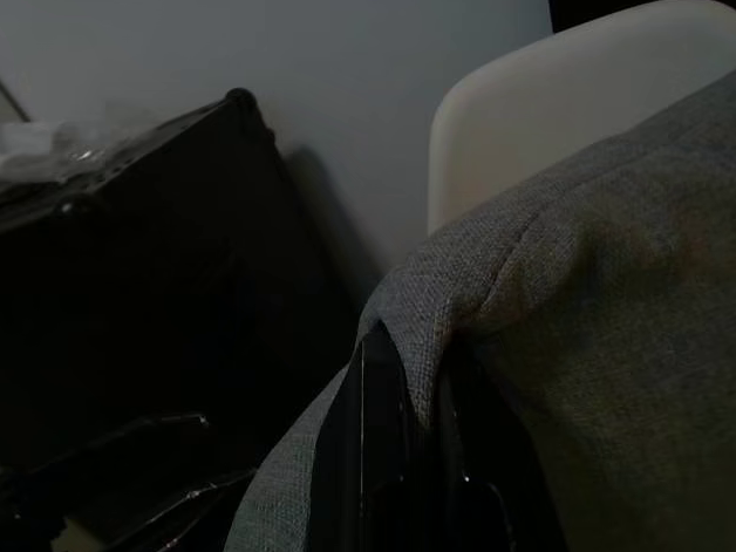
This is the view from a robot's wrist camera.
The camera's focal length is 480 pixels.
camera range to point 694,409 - 9.9cm.
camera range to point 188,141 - 49.4cm.
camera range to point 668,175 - 11.0cm.
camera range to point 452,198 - 41.9cm.
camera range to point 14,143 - 61.3cm.
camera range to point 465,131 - 41.0cm.
